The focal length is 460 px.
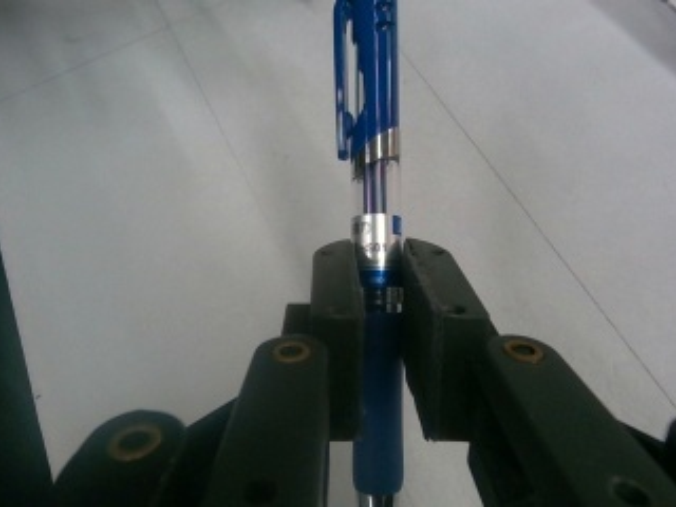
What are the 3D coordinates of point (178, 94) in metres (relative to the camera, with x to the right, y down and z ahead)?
(-0.076, -0.076, 0.217)

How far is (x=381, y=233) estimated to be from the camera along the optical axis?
9.3 cm

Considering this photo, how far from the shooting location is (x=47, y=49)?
23.4 centimetres

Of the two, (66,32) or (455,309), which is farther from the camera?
(66,32)

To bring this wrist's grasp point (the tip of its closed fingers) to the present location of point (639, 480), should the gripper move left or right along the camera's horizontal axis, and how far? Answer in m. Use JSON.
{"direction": "right", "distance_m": 0.021}

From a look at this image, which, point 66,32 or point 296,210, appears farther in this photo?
point 66,32

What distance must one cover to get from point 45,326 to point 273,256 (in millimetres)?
95

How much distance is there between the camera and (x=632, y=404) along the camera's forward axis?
0.153 metres

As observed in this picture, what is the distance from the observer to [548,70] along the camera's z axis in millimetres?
203

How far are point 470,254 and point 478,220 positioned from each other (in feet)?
0.049

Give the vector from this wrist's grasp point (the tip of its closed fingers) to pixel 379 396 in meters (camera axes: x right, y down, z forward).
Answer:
(-0.001, 0.022, -0.023)

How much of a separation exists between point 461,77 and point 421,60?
0.067 feet

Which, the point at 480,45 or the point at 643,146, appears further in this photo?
the point at 480,45

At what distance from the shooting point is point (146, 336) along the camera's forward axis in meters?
0.177

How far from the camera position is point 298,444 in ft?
0.169

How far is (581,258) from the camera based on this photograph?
0.172 m

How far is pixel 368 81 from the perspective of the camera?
0.303 ft

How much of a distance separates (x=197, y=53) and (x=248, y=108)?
0.148ft

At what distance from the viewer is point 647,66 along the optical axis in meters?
0.199

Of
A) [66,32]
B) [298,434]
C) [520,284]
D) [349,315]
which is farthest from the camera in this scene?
[66,32]

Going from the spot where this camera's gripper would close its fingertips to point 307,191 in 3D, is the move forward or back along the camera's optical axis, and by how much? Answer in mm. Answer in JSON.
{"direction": "forward", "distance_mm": 80}

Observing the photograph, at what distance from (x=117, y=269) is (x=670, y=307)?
0.211 m

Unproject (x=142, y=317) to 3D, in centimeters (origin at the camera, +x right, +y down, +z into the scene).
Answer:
(-7.7, 2.5, 17.9)

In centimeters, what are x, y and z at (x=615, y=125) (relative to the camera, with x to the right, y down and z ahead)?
(11.6, -5.3, 19.0)

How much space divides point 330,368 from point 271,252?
0.380 feet

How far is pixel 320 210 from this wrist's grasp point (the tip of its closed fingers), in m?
0.082

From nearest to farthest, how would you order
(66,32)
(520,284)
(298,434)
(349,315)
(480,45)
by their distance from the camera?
(298,434) < (349,315) < (520,284) < (480,45) < (66,32)
